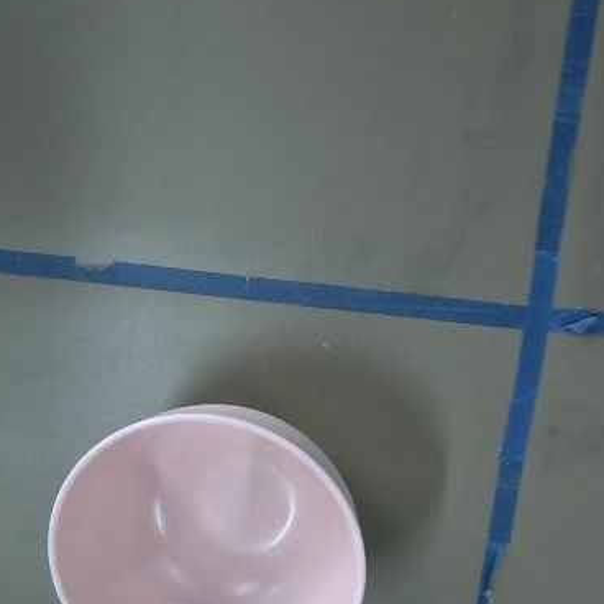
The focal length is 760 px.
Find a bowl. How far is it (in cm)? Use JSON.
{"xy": [210, 509], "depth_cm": 33.1}
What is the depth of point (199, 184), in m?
0.299
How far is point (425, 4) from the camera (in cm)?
27.7
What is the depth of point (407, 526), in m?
0.332
